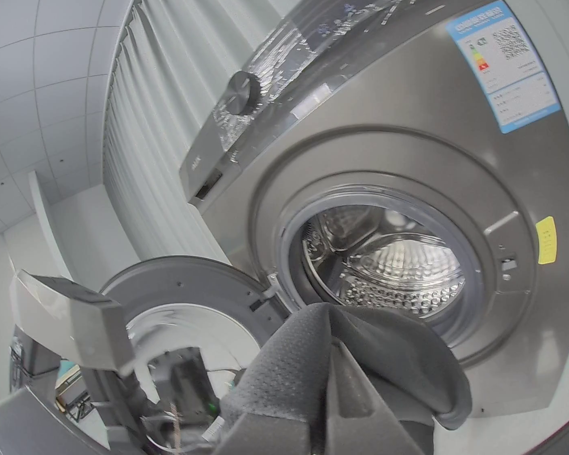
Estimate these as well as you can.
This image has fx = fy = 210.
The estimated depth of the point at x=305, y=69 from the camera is 190 mm.
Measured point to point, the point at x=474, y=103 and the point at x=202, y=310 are 476 mm apart.
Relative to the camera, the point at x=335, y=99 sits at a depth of 194 mm.
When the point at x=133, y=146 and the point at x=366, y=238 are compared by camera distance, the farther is the point at x=133, y=146.
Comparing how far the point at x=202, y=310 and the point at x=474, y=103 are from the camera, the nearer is the point at x=474, y=103.
